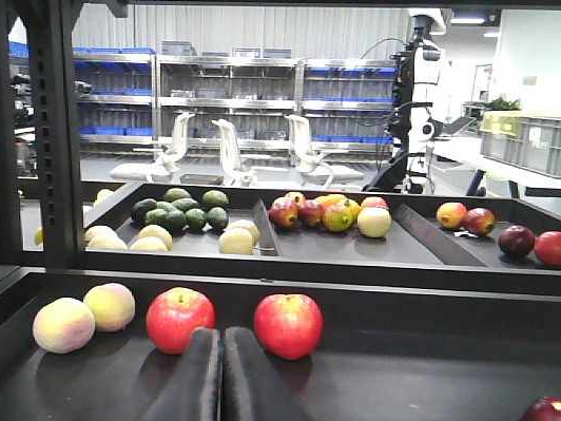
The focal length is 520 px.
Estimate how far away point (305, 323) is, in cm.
71.0
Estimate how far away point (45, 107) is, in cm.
81.6
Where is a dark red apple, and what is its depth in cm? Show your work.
Location: (517, 237)
Edge pixels: (505, 253), (529, 229)
Apparent size = √((529 − 505)² + (253 − 229)²) = 34 px
Actual size ≈ 7.4 cm
Depth = focal length × actual size / apparent size = 520 × 7.4 / 34 = 113.2 cm
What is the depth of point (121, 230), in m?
1.321
